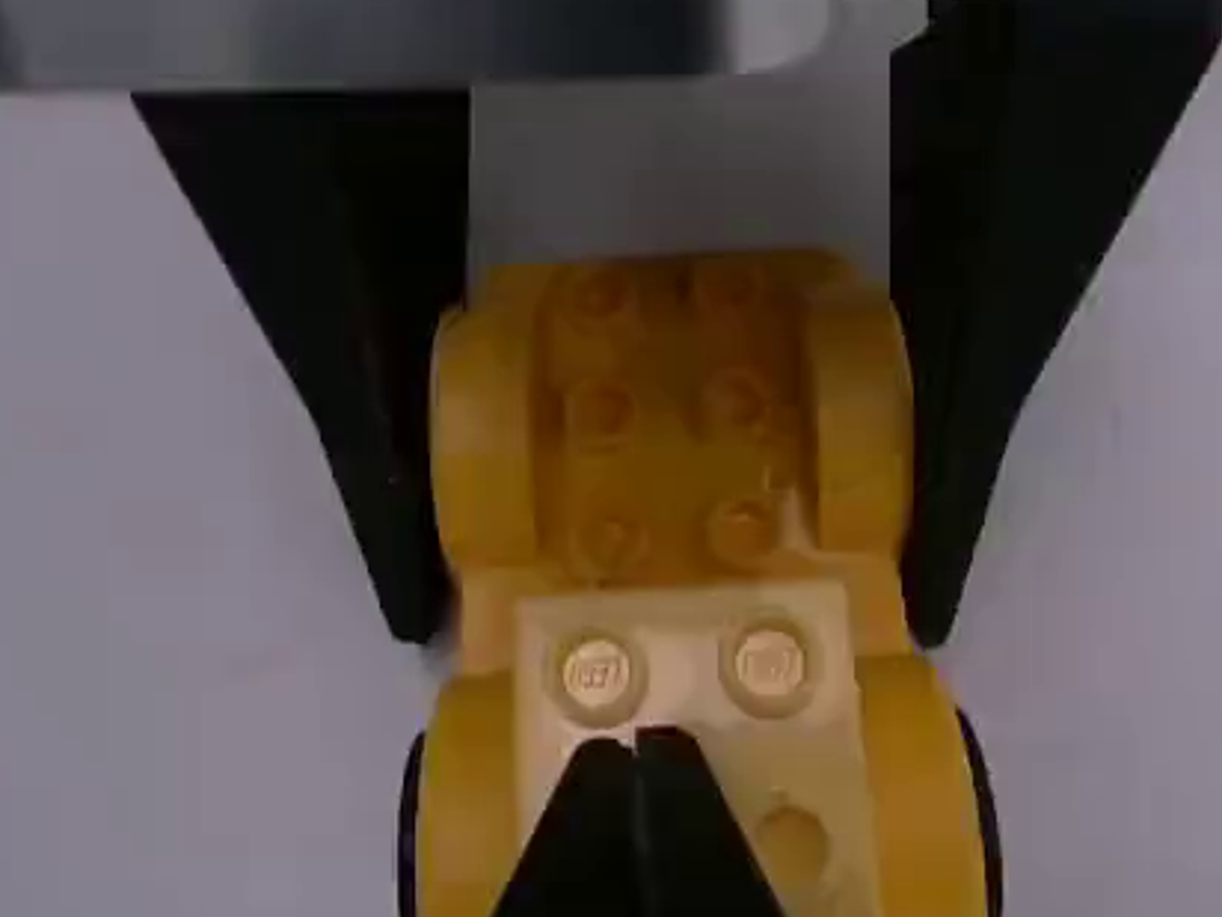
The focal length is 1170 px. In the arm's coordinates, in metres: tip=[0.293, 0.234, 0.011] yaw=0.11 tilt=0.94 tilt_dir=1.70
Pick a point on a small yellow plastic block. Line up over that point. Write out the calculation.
Small yellow plastic block: at (671, 440)
Where the gripper would land: (652, 861)
Offset right in the image ≈ 0.004 m
Offset up in the image ≈ 0.042 m
Image right, in the arm's axes = (cos(yaw), sin(yaw)) = (cos(0.11), sin(0.11)) = (0.994, 0.110)
Image up, in the arm's axes = (-sin(yaw), cos(yaw)) = (-0.110, 0.994)
Move = offset right × image right + offset up × image up = 0.004 × (0.994, 0.110) + 0.042 × (-0.110, 0.994) = (-0.001, 0.042) m
New position = tip + move = (0.293, 0.234) + (-0.001, 0.042) = (0.292, 0.276) m
Length of the move = √((-0.001)² + 0.042²) = 0.042 m
Lined up before moving (within 0.02 m)? 0.042 ≥ 0.02, so no
